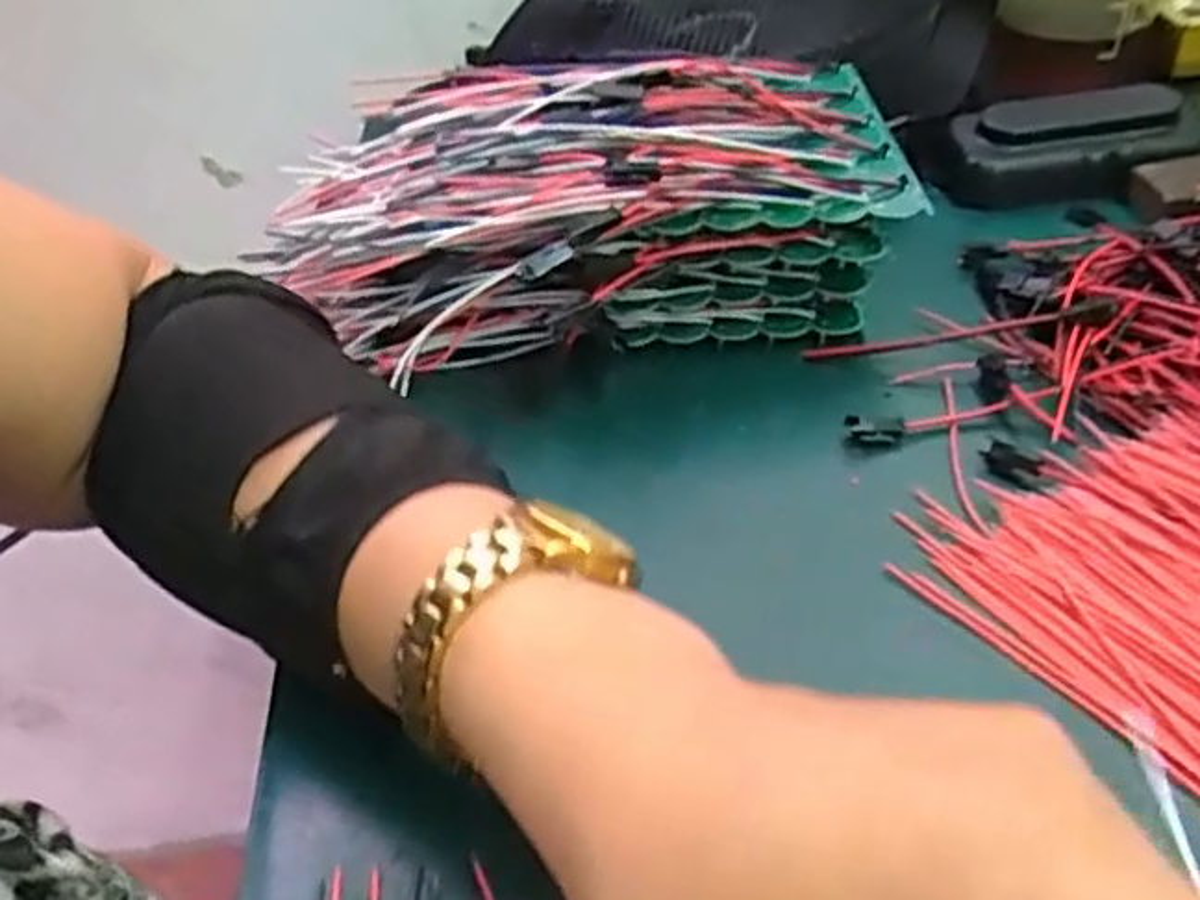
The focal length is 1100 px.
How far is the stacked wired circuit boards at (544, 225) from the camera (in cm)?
40.4
